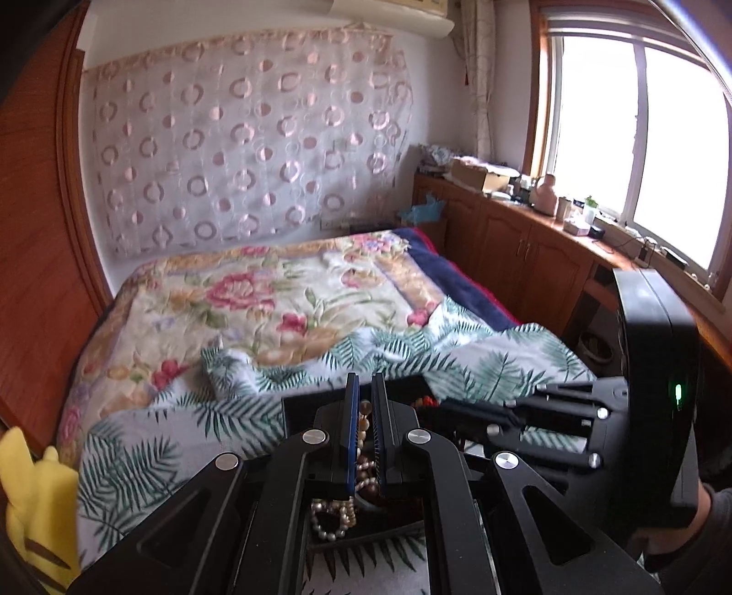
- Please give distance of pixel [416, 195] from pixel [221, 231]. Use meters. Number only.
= 1.5
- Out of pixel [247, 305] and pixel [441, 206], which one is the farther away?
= pixel [441, 206]
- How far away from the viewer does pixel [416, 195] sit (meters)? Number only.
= 2.1
